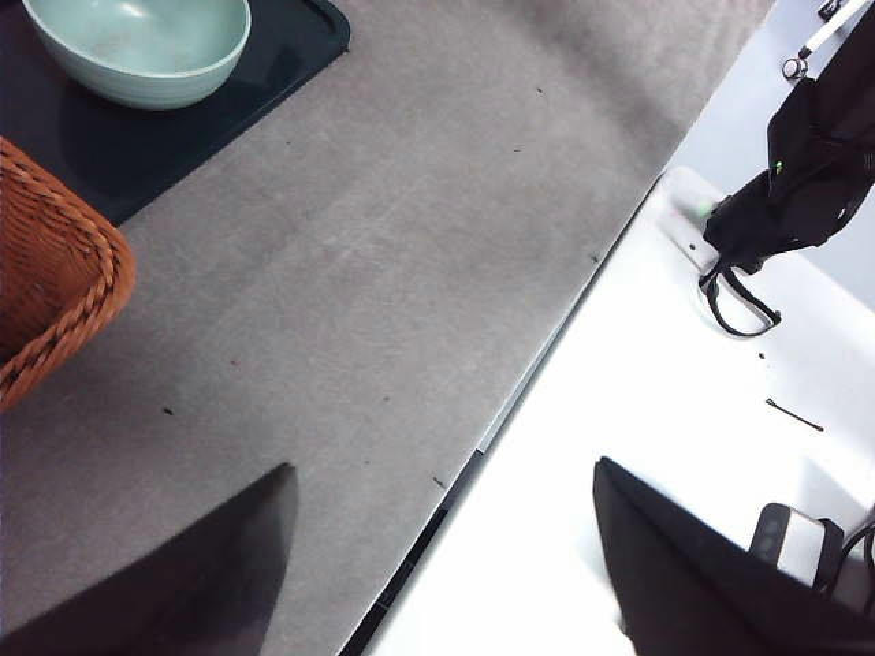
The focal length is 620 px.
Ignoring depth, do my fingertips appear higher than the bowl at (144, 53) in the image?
No.

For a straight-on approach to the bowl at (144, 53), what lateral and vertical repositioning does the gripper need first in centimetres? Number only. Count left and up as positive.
(20.2, 9.7)

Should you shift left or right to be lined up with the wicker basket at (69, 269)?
left

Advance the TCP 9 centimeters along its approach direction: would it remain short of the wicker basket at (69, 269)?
Yes.

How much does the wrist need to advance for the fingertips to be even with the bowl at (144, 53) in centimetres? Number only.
34.6

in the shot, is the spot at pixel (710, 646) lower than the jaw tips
Yes.

